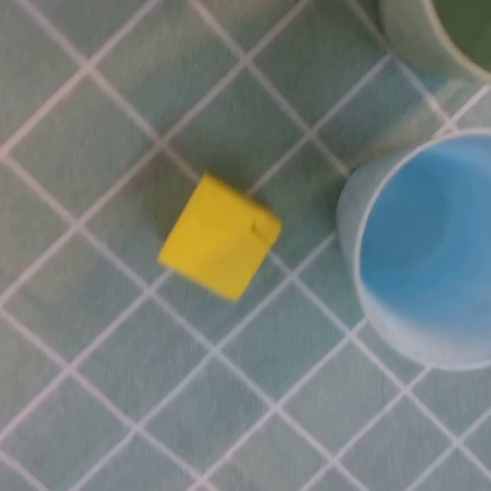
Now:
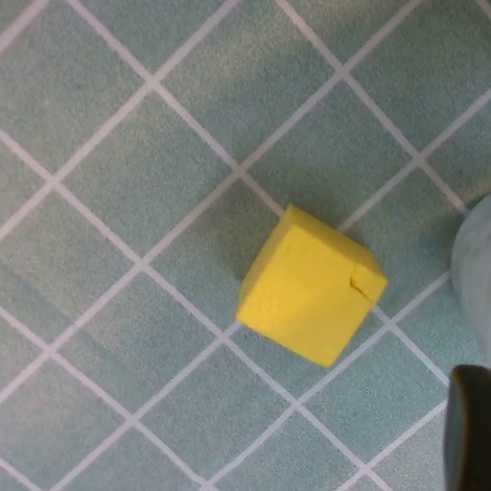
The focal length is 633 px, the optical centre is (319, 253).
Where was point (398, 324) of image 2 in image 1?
[299, 276]
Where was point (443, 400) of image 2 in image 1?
[339, 343]
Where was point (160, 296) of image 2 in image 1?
[93, 253]
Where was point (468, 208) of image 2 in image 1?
[350, 174]
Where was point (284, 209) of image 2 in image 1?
[200, 176]
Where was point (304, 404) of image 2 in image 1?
[221, 350]
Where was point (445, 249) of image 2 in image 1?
[337, 209]
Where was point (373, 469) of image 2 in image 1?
[282, 407]
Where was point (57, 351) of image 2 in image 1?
[2, 306]
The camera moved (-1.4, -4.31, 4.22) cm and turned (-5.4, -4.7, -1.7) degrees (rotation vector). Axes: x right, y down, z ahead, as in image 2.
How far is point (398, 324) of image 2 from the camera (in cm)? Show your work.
Match in image 1: (299, 276)
Lens distortion: small
Corrected for the turn = (299, 276) rotated by (5.4, 4.7, 1.7) degrees = (351, 216)
Shift in y = 216 - 324 = -108 px
Pixels from centre = 216 - 253 = -37 px
Depth = (focal length * move down - pixels from centre * move ahead) / shift = (633 * (-4.31) - (-37) * 4.22) / (-108) = (-2728.23 - (-156.14)) / (-108) = -2572.09 / (-108) = 23.8 cm
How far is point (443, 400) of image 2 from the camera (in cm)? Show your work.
Match in image 1: (339, 343)
Lens distortion: small
Corrected for the turn = (339, 343) rotated by (5.4, 4.7, 1.7) degrees = (389, 284)
Shift in y = 284 - 400 = -116 px
Pixels from centre = 284 - 253 = 31 px
Depth = (focal length * move down - pixels from centre * move ahead) / shift = (633 * (-4.31) - 31 * 4.22) / (-116) = (-2728.23 - 130.82) / (-116) = -2859.05 / (-116) = 24.6 cm
